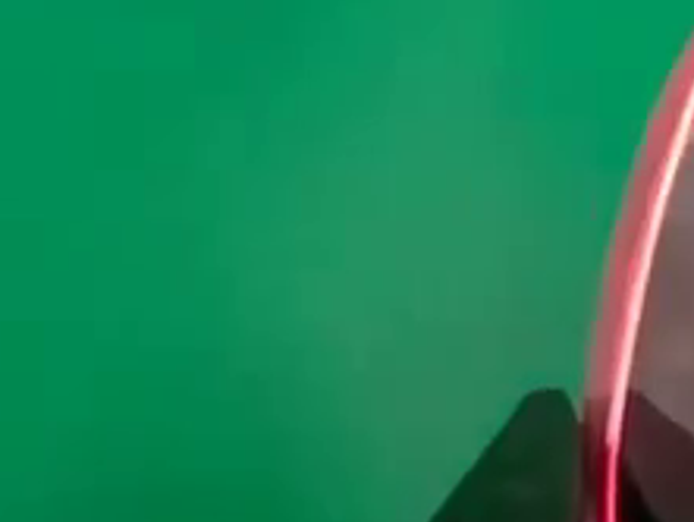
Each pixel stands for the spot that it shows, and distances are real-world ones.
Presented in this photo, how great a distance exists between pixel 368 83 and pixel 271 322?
6.8 centimetres

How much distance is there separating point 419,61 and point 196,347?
9.5 centimetres

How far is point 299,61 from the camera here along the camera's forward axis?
27.3 centimetres

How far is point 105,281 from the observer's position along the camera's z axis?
0.843 ft

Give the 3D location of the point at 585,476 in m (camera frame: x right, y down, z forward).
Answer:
(0.021, 0.019, 0.087)

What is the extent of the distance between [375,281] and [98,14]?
0.097 m

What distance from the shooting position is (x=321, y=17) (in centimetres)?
27.6

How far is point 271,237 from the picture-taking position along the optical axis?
0.262 m

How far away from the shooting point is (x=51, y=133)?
0.264 meters

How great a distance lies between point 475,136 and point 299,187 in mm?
48

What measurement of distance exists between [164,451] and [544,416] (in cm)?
16.9

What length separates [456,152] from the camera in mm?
271

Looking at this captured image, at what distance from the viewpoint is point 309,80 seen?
0.272m

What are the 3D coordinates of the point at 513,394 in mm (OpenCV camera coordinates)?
(43, 34, 258)

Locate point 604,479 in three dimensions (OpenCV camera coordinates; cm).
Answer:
(2.2, 1.9, 8.6)

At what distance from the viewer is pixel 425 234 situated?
266 mm

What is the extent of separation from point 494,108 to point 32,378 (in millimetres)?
134

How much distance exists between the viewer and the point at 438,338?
0.260 m
